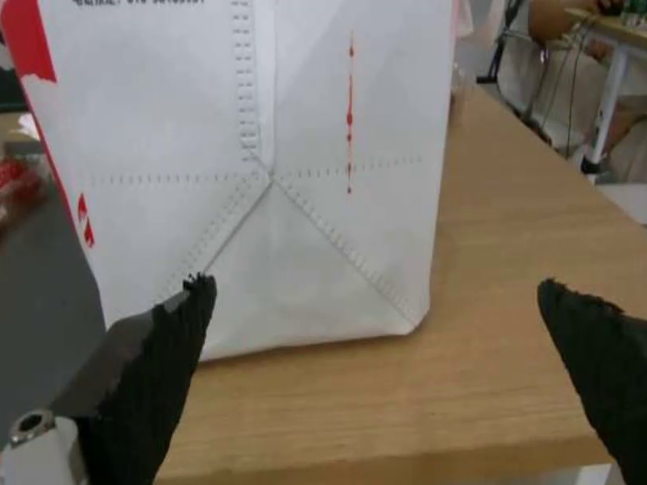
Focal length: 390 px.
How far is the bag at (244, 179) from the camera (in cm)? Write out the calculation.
Actual size ≈ 21.1 cm
Edge pixels: (59, 179), (440, 179)
Size in the image = 440 − 59 = 381 px
Depth = focal length × actual size / size in the image = 390 × 21.1 / 381 = 21.6 cm
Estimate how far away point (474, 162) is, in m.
0.484
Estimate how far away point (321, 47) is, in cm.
18.8
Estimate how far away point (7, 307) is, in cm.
28.5
